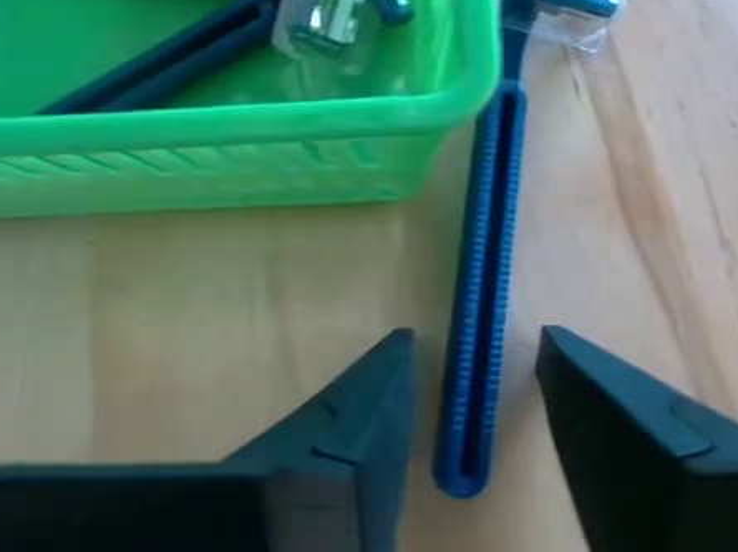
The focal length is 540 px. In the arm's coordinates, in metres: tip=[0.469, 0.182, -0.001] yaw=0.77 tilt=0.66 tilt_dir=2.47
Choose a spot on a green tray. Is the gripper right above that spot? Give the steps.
Green tray: pixel (17, 24)
Where the gripper would land: (487, 343)
Offset right in the picture ≈ -0.113 m
Offset up in the picture ≈ 0.077 m
Picture right, in the arm's axes = (cos(yaw), sin(yaw)) = (cos(0.77), sin(0.77)) = (0.718, 0.696)
Picture up, in the arm's axes = (-sin(yaw), cos(yaw)) = (-0.696, 0.718)
Move = offset right × picture right + offset up × picture up = -0.113 × (0.718, 0.696) + 0.077 × (-0.696, 0.718) = (-0.135, -0.023) m
New position = tip + move = (0.469, 0.182) + (-0.135, -0.023) = (0.334, 0.159) m
Distance to move = √((-0.135)² + (-0.023)²) = 0.137 m
Lined up (within 0.02 m)? 0.137 ≥ 0.02, so no
